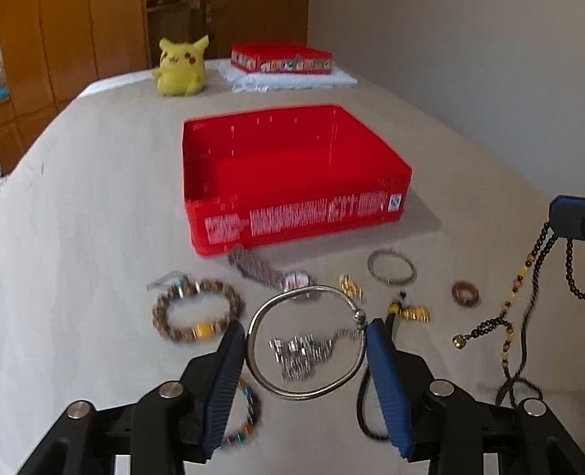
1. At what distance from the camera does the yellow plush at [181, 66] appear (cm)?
~69.1 centimetres
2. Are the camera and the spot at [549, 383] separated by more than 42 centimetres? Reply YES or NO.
NO
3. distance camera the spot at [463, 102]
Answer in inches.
~46.0 inches
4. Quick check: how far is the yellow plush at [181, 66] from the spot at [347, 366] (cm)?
~76.0 centimetres
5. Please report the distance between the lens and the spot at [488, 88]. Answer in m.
~1.013 metres
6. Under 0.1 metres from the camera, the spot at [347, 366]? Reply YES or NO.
NO
